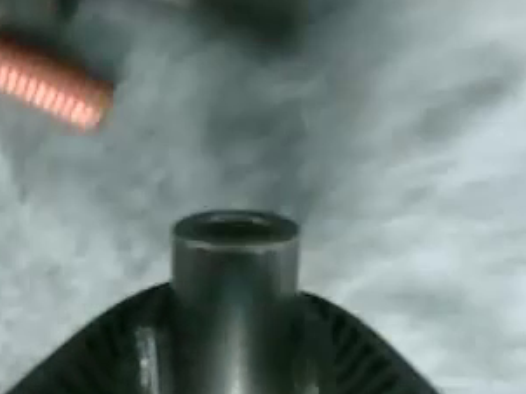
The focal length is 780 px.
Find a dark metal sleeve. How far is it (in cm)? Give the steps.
Pixel: (236, 260)
Opposite edges: (173, 345), (294, 348)
Apparent size = √((294 - 173)² + (348 - 345)²) = 121 px
Actual size ≈ 1.7 cm
Distance from the camera = focal length · actual size / apparent size = 780 · 1.7 / 121 = 11.0 cm
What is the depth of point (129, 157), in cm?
12.8
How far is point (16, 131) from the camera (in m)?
0.13
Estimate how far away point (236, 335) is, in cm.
10.9
